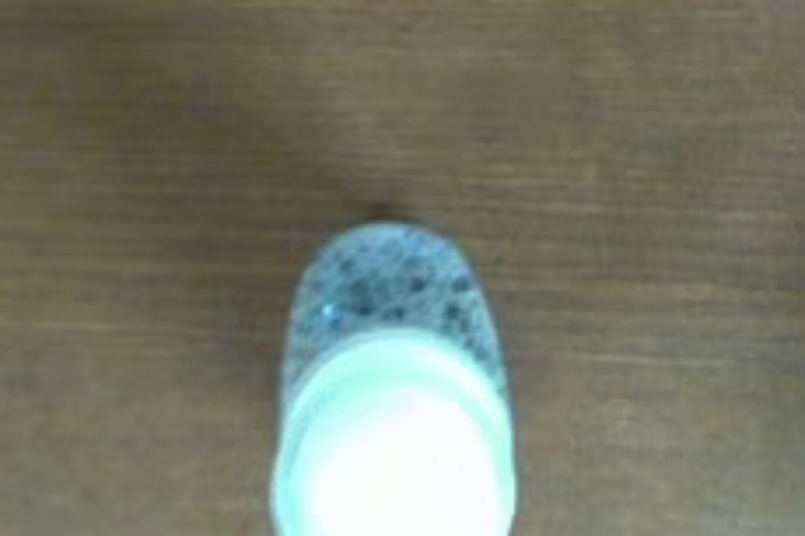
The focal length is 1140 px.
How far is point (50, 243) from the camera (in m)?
0.336
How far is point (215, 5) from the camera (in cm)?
33.6
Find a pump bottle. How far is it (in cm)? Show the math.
Location: (393, 460)
Edges: (271, 499), (516, 499)
Apparent size = 516 − 271 = 245 px
Physical size ≈ 3.7 cm
Depth = focal length × physical size ÷ apparent size = 1140 × 3.7 ÷ 245 = 17.2 cm
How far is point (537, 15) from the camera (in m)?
0.331
